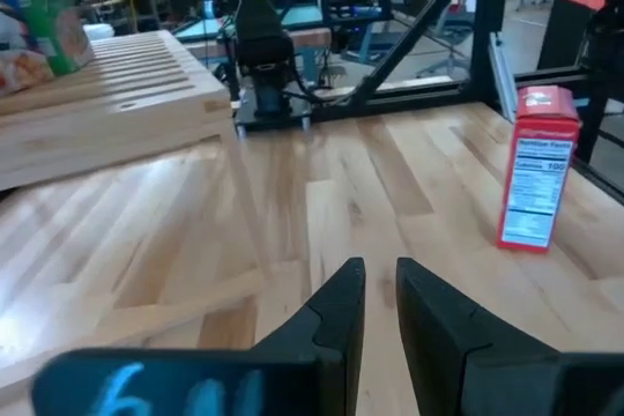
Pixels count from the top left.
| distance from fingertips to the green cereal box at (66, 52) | 13.8 inches |
